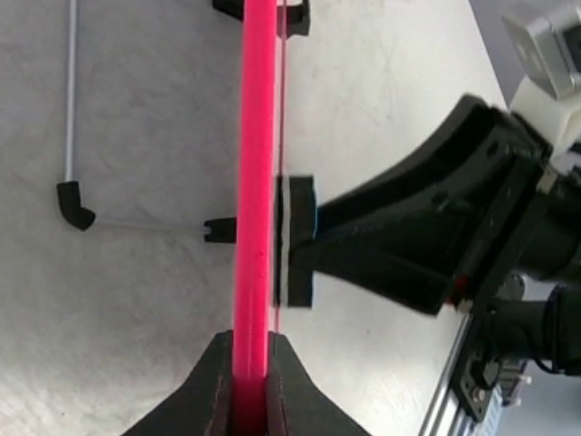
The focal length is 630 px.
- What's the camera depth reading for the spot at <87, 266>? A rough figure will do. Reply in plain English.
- The depth at the spot at <87, 266> is 313 mm.
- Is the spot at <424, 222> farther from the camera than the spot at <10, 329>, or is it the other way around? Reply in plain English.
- Seen from the camera, of the spot at <424, 222> and the spot at <10, 329> the further one is the spot at <424, 222>.
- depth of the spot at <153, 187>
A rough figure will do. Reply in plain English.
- From the viewpoint of this photo, the spot at <153, 187> is 351 mm away.
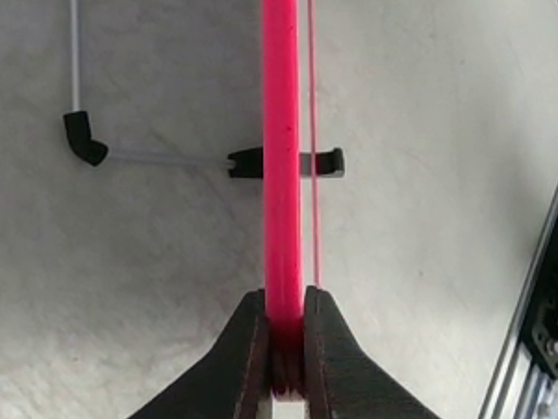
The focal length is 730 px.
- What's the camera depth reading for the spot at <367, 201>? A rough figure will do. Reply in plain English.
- The depth at the spot at <367, 201> is 476 mm.
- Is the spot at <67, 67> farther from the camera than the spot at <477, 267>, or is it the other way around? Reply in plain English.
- Seen from the camera, of the spot at <67, 67> and the spot at <477, 267> the further one is the spot at <477, 267>.
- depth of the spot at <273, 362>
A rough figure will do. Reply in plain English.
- From the viewpoint of this photo, the spot at <273, 362> is 125 mm away.
